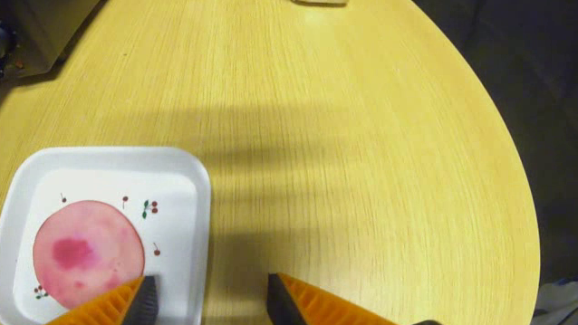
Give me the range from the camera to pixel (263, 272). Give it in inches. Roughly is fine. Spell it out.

seven inches

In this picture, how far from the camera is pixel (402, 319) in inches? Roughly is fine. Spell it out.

six inches

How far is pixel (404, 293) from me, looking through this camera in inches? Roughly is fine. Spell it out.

seven inches

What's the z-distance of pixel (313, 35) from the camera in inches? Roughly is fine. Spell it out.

eleven inches

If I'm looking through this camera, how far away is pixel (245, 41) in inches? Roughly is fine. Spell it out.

eleven inches

